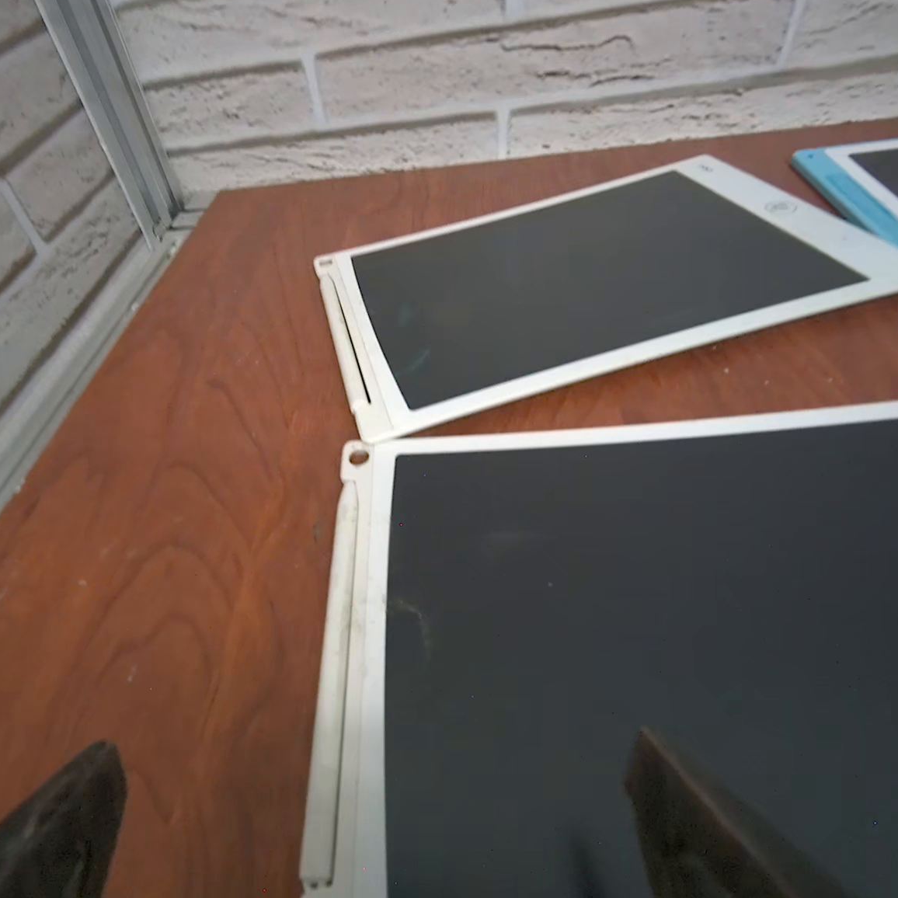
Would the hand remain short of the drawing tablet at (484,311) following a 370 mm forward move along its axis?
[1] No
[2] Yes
1
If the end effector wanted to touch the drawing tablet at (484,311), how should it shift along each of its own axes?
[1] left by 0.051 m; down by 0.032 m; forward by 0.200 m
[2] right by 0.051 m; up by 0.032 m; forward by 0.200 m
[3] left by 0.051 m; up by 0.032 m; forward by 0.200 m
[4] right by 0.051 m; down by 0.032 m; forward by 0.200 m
2
